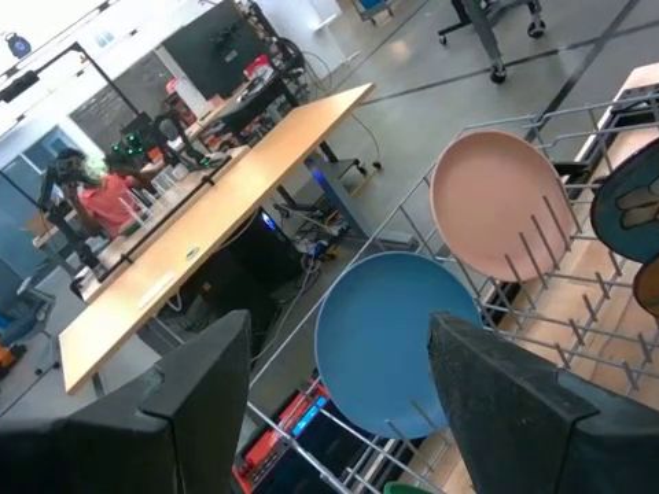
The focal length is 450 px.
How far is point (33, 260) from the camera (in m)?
4.37
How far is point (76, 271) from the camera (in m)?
2.63
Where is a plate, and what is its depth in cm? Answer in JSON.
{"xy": [396, 287], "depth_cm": 49.6}
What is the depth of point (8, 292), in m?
4.25
